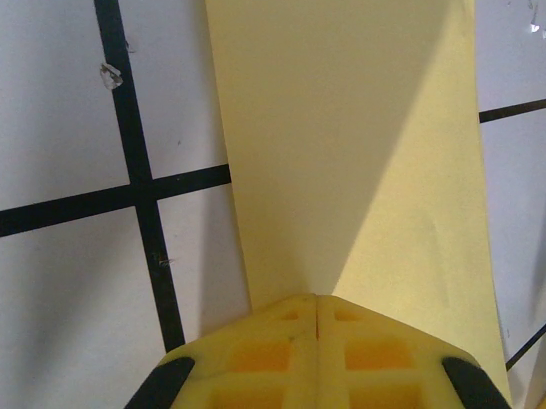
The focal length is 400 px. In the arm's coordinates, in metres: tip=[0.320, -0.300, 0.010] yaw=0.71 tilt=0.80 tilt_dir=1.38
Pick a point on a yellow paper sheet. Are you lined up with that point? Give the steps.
Yellow paper sheet: pixel (359, 130)
Where the gripper would land if it went straight down: (307, 313)
Error right in the image: about 0.016 m
Error up in the image: about 0.044 m
Image right, in the arm's axes = (cos(yaw), sin(yaw)) = (cos(0.71), sin(0.71)) = (0.758, 0.652)
Image up, in the arm's axes = (-sin(yaw), cos(yaw)) = (-0.652, 0.758)
Move = error right * image right + error up * image up = 0.016 * (0.758, 0.652) + 0.044 * (-0.652, 0.758) = (-0.017, 0.044) m
Goal = tip + move = (0.320, -0.300) + (-0.017, 0.044) = (0.303, -0.256) m
Length of the move = sqrt((-0.017)^2 + 0.044^2) = 0.047 m
Lined up (within 0.02 m)? 0.047 >= 0.02, so no
